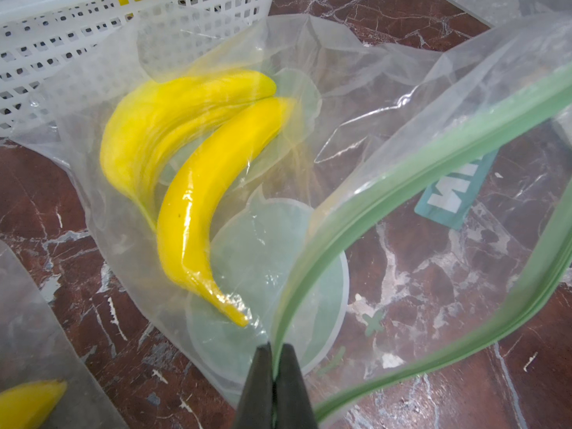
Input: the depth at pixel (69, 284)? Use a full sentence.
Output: The depth of pixel (69, 284) is 18.6 cm.
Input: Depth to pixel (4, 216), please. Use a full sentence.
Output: In this image, the depth of pixel (4, 216) is roughly 20.1 cm.
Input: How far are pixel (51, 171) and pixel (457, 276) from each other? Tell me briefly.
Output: Straight-line distance, pixel (51, 171) to pixel (457, 276): 35.2 cm.
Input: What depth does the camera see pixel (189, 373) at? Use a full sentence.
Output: Measured from the camera, pixel (189, 373) is 17.2 cm away.
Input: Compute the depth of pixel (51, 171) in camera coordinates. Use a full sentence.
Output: Pixel (51, 171) appears at a camera distance of 22.0 cm.
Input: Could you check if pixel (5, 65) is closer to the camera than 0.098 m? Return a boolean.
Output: false
